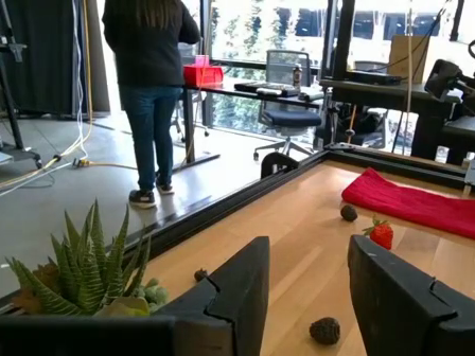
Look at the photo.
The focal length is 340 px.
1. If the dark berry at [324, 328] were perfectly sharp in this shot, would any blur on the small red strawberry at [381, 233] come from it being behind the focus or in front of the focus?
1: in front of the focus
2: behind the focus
2
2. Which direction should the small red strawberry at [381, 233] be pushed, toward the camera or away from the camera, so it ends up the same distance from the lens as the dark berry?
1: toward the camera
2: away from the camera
1
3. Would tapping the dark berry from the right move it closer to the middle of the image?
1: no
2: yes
2
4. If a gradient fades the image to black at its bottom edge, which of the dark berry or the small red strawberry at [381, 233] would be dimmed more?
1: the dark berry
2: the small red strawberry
1
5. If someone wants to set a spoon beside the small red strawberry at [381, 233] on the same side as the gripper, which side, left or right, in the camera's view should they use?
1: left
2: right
1
